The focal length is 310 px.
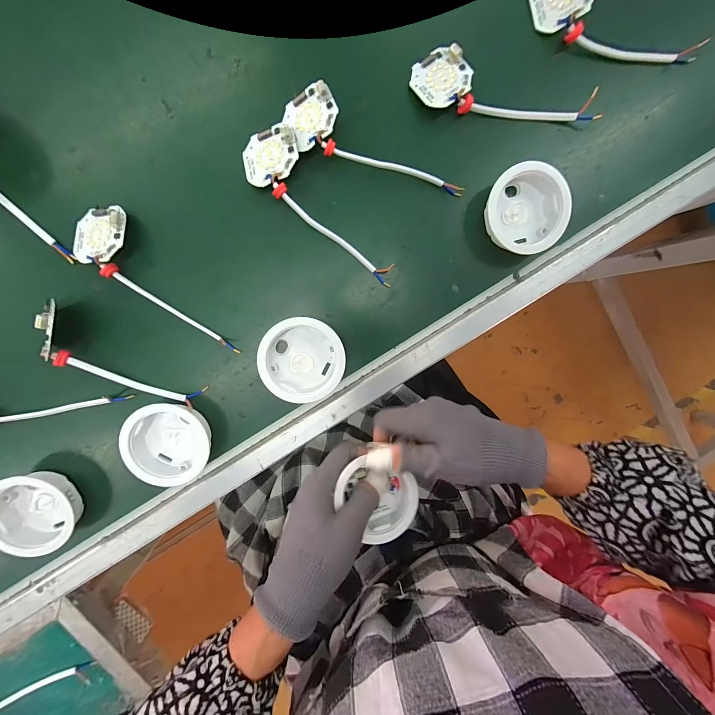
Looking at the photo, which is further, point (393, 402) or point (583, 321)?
point (583, 321)

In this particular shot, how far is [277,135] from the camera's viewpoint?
0.25 m

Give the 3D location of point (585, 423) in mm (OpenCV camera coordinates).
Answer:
(879, 254, 1176)

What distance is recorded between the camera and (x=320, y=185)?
266 mm

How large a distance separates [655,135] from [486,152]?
0.16 meters

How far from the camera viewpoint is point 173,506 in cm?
28.8

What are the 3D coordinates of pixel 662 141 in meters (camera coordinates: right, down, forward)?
(0.284, -0.201, 0.284)

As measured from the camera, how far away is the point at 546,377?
1.12 meters

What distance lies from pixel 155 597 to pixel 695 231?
3.034 feet

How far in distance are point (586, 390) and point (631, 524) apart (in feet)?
3.64

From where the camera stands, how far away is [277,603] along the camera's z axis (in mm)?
211

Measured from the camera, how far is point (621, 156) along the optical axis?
282 millimetres

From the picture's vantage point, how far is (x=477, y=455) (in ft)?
0.77

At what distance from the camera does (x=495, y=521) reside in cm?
33.5

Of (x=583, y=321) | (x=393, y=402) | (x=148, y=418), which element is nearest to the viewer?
(x=148, y=418)

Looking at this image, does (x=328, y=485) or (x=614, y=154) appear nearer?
(x=328, y=485)

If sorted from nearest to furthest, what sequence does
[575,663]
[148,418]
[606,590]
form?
[575,663] < [606,590] < [148,418]

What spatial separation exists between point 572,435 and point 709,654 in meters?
1.20

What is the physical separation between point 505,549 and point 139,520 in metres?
0.34

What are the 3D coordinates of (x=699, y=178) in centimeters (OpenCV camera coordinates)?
(31.7, -16.6, 28.3)

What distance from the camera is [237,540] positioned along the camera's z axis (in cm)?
39.6

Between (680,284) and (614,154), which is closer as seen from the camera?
(614,154)

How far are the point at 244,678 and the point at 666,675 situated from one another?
23.7cm
